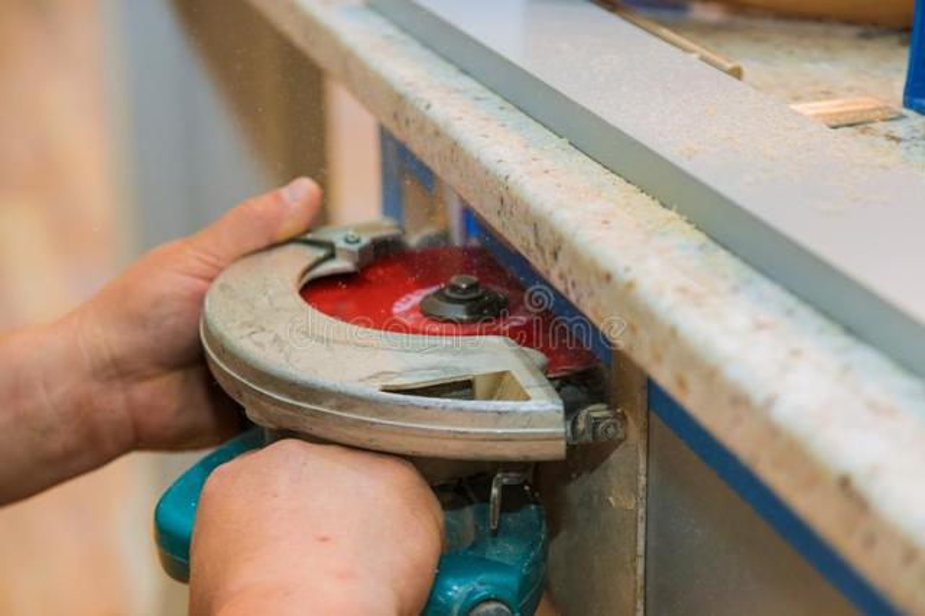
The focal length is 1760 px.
measured depth of the red circular blade: 89.0 cm
